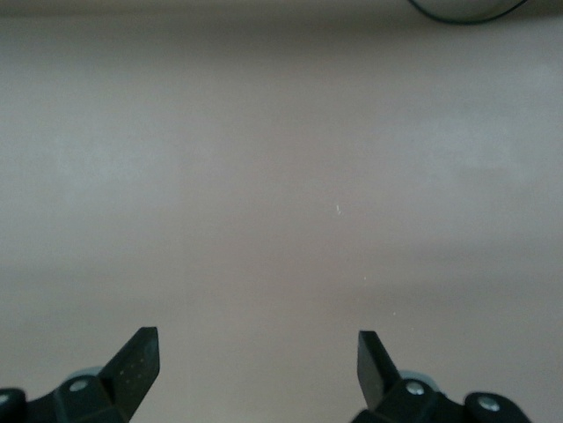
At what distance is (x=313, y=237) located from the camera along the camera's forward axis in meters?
0.562

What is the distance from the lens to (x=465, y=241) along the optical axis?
22.26 inches

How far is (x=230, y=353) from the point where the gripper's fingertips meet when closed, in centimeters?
45.4

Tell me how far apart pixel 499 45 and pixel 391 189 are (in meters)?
0.289

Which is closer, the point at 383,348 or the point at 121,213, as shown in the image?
the point at 383,348

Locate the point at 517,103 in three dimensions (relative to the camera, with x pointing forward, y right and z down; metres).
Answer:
(0.552, 0.383, -0.179)

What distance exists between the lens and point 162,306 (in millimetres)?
567

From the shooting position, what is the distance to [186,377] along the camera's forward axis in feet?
1.888

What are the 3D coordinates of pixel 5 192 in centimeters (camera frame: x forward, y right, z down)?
(55.2, -45.5, -3.3)

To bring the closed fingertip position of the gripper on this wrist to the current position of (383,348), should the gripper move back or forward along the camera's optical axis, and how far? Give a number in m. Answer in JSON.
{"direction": "back", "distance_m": 0.036}

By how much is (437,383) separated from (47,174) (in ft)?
2.435

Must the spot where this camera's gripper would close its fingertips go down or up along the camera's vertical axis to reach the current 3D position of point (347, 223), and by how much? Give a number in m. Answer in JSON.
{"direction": "up", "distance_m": 0.042}

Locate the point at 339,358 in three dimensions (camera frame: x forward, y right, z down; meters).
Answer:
(0.576, 0.094, 0.246)

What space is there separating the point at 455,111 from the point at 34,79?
682 millimetres

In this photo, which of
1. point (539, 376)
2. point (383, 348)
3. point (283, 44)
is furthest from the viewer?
point (539, 376)

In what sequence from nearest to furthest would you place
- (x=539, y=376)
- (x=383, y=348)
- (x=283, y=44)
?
1. (x=383, y=348)
2. (x=283, y=44)
3. (x=539, y=376)

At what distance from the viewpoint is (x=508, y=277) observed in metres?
0.570

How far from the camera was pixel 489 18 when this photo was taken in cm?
54.3

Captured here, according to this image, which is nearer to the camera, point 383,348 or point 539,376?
point 383,348

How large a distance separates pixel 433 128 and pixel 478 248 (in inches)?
8.41

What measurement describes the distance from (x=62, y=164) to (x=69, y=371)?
1.144 ft

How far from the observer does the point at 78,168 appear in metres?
0.551

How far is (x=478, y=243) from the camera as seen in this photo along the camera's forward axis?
56.6cm

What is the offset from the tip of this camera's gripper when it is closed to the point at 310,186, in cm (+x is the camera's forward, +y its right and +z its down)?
(39.3, 5.4, -10.3)

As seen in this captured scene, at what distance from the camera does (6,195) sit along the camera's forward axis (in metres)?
0.552

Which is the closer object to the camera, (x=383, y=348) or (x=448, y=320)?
(x=383, y=348)

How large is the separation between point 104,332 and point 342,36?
62.6 centimetres
